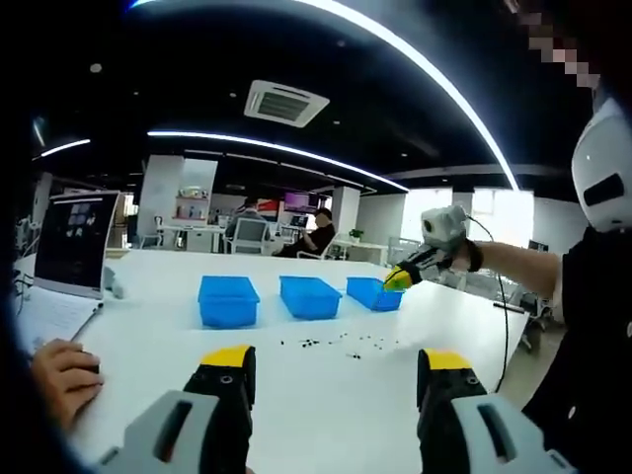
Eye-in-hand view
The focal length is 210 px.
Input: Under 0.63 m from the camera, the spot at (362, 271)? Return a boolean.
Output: false
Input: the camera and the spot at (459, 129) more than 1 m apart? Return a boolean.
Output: true
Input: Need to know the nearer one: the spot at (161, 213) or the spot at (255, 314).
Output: the spot at (255, 314)
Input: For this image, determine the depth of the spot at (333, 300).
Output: approx. 0.47 m
